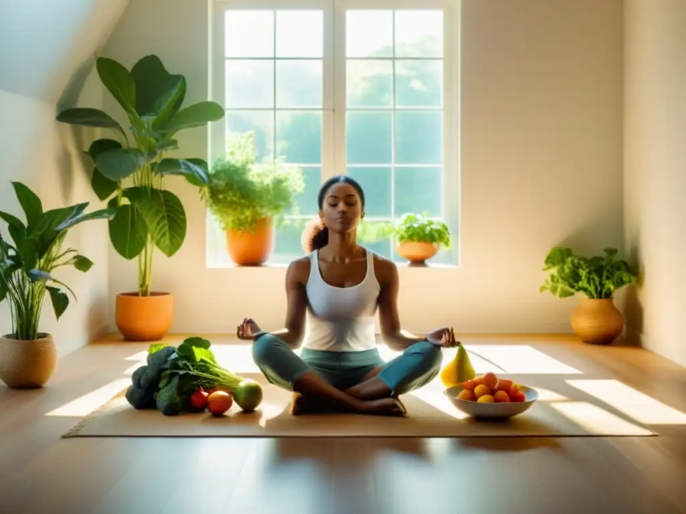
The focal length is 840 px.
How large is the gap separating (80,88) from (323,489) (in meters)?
3.65

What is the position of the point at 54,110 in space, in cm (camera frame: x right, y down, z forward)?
(-165, -84, 482)

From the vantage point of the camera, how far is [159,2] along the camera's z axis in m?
5.60

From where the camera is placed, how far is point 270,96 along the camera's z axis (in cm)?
588

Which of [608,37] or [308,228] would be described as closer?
[308,228]

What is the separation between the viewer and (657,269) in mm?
4949

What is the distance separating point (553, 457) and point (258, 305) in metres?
3.24

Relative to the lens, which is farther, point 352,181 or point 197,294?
point 197,294

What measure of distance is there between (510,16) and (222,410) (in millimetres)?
3569

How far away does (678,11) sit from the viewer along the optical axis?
4562 mm

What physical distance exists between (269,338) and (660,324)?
2.70m

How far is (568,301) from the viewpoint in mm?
5680

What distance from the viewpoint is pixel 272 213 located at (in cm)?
554

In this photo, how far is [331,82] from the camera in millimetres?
5828

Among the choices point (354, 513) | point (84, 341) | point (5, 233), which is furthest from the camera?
point (84, 341)

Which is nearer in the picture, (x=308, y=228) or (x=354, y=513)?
(x=354, y=513)

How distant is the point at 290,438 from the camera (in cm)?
293

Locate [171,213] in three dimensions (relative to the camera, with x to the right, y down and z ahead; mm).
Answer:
(-1034, -260, 5074)

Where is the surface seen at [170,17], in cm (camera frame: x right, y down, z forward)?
(-115, -160, 562)

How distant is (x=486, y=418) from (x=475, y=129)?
2.87 meters

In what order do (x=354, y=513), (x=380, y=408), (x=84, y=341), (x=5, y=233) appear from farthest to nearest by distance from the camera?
(x=84, y=341)
(x=5, y=233)
(x=380, y=408)
(x=354, y=513)

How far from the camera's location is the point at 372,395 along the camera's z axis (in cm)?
326

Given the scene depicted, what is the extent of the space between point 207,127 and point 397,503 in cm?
387
